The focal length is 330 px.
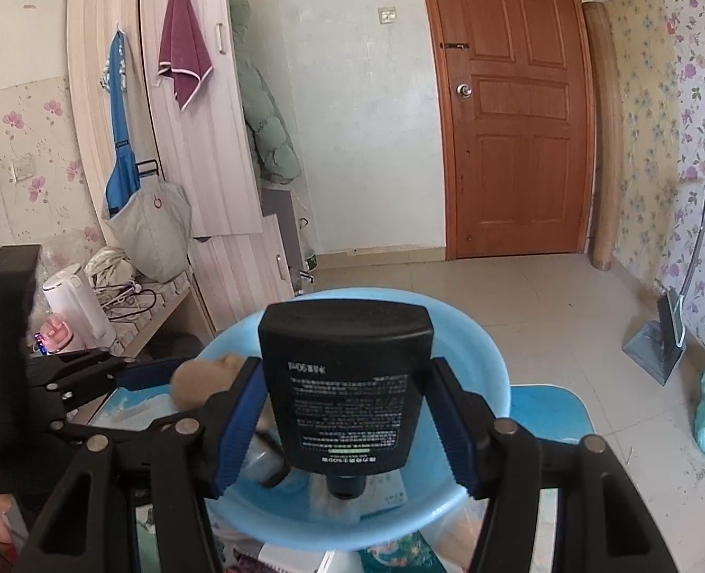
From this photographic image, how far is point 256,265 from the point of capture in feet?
3.69

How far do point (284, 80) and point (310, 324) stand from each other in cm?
158.0

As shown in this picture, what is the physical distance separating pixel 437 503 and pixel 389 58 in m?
1.59

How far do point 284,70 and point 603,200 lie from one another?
5.702 feet

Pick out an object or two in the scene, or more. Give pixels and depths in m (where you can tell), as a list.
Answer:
- tan plush toy [197,381]
- black tube [350,386]: 0.111 m
- light-blue basin [488,370]: 0.228 m
- teal packet [403,569]

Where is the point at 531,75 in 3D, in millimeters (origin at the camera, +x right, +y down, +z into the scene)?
(883, -1015, 1158)

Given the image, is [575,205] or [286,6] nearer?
[286,6]

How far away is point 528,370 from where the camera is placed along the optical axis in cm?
98.7

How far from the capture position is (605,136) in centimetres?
114.8

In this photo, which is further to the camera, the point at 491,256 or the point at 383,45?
the point at 491,256

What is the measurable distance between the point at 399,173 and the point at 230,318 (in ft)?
3.37

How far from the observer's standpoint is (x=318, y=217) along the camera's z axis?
166.0 cm

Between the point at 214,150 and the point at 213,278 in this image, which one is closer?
the point at 214,150

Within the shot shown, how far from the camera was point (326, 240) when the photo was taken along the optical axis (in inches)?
68.07

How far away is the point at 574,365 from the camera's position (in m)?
0.95

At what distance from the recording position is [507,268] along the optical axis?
156.4 centimetres

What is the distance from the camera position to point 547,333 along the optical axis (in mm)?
1113

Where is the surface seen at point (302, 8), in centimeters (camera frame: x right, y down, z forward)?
(-22.7, -130.7, 110.0)
